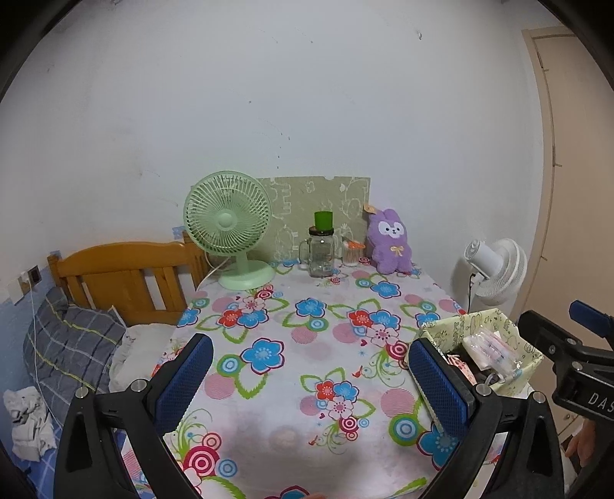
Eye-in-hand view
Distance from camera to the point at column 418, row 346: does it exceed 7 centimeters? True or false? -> true
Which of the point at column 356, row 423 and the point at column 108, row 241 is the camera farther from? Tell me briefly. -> The point at column 108, row 241 is the farther one.
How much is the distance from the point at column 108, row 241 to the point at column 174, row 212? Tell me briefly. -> Best guess: 35.4 centimeters.
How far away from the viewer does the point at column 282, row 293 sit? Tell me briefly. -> 62.0 centimeters, roughly.
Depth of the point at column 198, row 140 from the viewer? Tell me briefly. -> Maybe 61.1 centimeters.
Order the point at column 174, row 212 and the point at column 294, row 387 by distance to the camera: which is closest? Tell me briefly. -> Should be the point at column 294, row 387.
